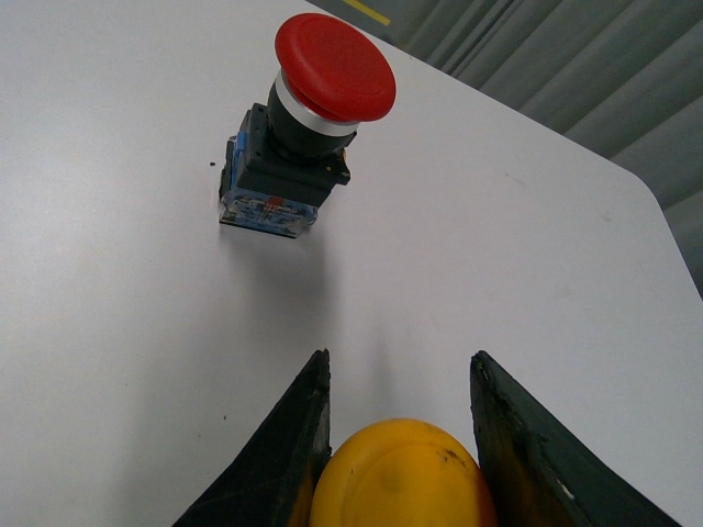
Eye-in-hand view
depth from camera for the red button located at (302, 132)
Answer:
12.9 centimetres.
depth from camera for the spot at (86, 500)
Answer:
11.1 centimetres.
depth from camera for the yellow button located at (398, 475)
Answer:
7.1 centimetres.
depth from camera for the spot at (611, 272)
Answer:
30.0 centimetres.
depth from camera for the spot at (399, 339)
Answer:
18.4 centimetres.
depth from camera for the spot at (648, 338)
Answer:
28.7 centimetres.
